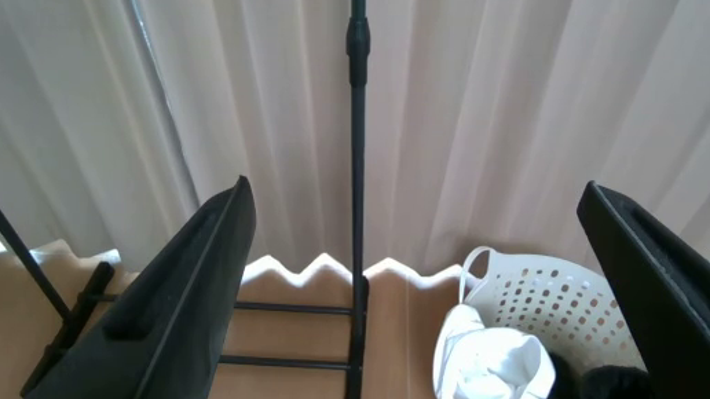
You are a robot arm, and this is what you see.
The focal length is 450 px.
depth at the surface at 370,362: 113.6 centimetres
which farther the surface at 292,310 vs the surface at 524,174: the surface at 292,310
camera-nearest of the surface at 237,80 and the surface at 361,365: the surface at 237,80
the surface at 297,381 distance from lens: 110.2 centimetres
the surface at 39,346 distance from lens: 118.2 centimetres
